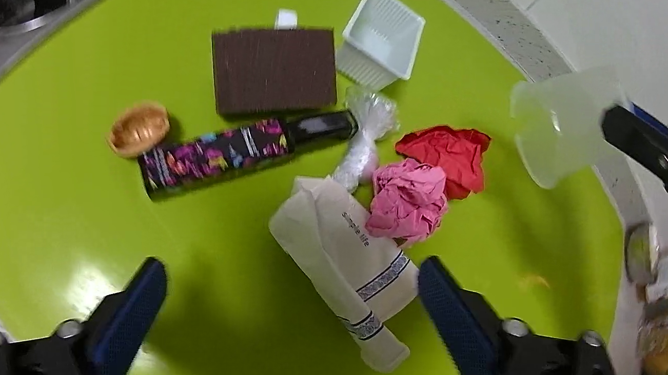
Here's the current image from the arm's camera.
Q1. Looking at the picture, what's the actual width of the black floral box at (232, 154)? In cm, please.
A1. approximately 2.3 cm

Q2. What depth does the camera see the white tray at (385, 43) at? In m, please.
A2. approximately 0.244 m

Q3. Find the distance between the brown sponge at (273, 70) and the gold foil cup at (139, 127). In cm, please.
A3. approximately 8.2 cm

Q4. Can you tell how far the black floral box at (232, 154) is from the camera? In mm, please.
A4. approximately 157 mm

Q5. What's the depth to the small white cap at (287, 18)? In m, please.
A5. approximately 0.189 m

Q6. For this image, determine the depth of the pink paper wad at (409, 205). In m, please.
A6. approximately 0.166 m

